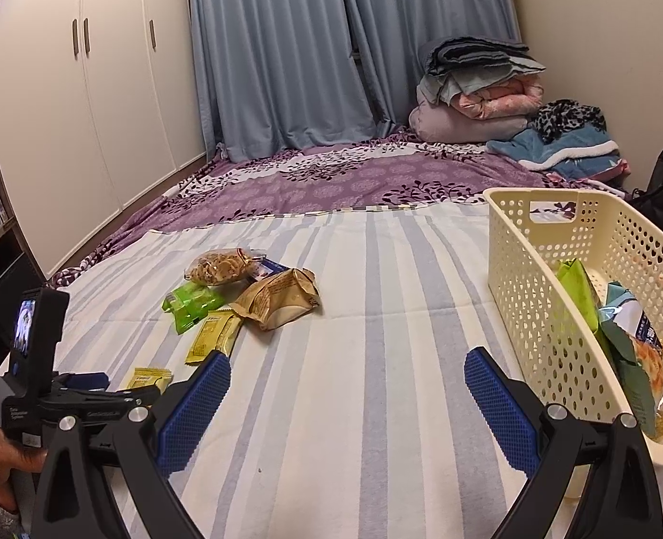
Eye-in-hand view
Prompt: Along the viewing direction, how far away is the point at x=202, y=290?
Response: 14.1 in.

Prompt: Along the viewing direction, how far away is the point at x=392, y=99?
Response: 53.4 in.

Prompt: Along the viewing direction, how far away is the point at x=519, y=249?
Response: 7.3 in.

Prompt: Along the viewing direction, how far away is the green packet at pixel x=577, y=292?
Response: 6.3 in.

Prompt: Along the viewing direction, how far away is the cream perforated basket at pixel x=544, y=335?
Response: 6.2 in.

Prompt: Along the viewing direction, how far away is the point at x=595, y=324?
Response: 4.6 in.

